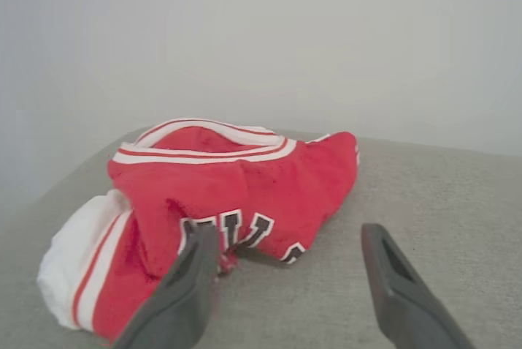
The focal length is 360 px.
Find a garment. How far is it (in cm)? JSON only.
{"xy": [206, 172], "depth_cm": 23.4}
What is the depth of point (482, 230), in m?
0.295
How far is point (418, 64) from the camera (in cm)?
56.3
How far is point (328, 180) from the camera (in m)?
0.293
